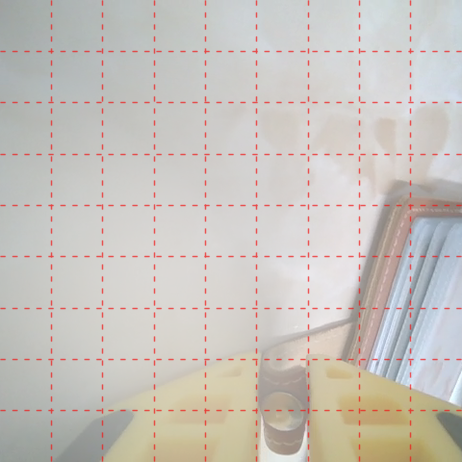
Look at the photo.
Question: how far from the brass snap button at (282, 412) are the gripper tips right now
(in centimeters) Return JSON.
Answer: {"estimate_cm": 1.4}

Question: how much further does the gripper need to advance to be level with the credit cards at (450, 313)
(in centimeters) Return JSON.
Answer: {"estimate_cm": 3.8}

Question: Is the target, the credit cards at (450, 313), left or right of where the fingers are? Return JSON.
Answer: {"estimate": "right"}

